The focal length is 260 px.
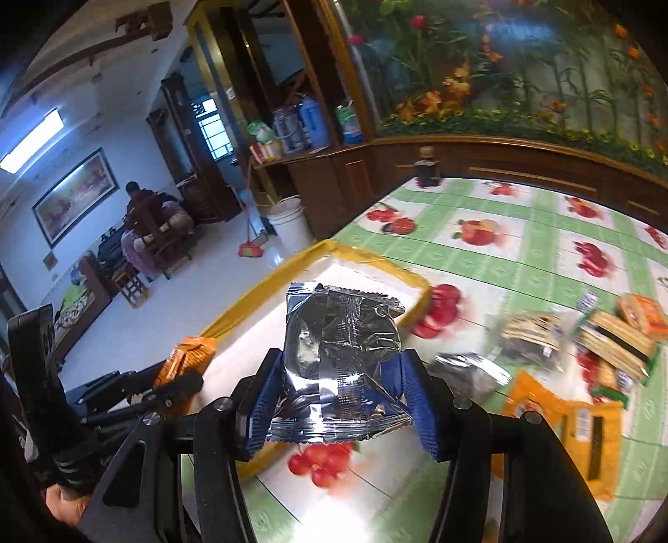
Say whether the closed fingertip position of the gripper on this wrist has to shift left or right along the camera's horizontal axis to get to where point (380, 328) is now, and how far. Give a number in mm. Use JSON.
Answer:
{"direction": "right", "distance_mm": 19}

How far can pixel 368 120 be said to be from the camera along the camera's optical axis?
3.994ft

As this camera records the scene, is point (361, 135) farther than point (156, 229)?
No

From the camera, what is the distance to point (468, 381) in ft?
0.625

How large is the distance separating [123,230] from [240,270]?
2401 millimetres

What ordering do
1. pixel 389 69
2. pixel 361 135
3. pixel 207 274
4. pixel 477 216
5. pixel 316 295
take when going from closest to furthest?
pixel 316 295
pixel 477 216
pixel 389 69
pixel 361 135
pixel 207 274

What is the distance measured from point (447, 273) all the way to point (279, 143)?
5.883 ft

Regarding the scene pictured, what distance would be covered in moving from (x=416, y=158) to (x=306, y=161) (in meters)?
0.683

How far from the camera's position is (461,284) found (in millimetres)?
301

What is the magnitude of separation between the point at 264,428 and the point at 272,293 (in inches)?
11.36

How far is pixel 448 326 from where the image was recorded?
26.2 cm

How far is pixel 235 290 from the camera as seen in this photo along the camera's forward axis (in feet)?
6.280

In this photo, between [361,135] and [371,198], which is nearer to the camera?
[361,135]

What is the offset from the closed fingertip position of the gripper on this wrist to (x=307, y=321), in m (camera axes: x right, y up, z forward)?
(-0.018, 0.019, 0.001)

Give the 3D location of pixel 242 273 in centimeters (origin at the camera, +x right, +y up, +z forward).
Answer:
(-84.0, 11.9, 208.2)

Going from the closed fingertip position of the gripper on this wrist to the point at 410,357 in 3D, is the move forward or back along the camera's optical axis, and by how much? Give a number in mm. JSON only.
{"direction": "back", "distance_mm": 24}

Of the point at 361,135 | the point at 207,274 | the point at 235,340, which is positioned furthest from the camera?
the point at 207,274

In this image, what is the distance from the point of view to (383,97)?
44.42 inches

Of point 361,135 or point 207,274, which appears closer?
point 361,135

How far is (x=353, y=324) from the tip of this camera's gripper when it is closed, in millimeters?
18

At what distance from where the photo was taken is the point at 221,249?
2.662 m

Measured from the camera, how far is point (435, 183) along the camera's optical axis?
0.543 m

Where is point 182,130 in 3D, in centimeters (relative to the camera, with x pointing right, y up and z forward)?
(-216.9, 215.4, 253.5)

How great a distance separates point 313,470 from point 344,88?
177.6cm

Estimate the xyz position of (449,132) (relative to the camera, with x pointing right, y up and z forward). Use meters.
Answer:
(0.534, 0.760, 1.012)

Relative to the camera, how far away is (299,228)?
1.950 m

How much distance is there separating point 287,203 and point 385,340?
203.0 centimetres
